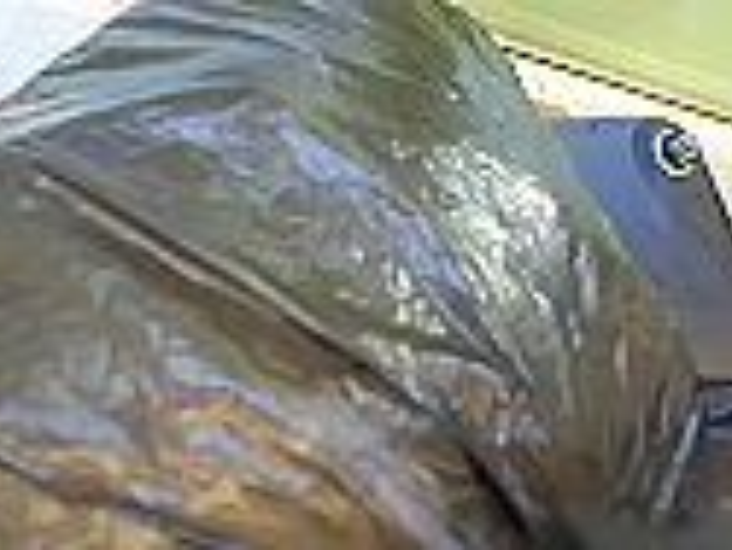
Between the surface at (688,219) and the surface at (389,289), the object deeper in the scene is the surface at (688,219).
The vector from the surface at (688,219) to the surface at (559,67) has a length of 51 centimetres.
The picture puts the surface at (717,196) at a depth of 57 centimetres.
